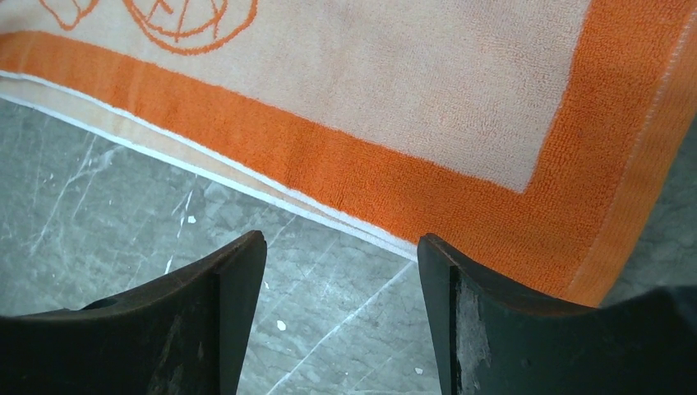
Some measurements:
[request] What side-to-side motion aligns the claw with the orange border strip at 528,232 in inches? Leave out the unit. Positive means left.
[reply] -3.6
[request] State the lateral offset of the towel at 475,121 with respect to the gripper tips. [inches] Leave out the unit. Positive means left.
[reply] -2.8
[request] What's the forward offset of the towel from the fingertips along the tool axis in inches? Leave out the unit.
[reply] 3.0
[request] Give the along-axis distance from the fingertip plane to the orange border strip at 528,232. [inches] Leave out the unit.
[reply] 0.7
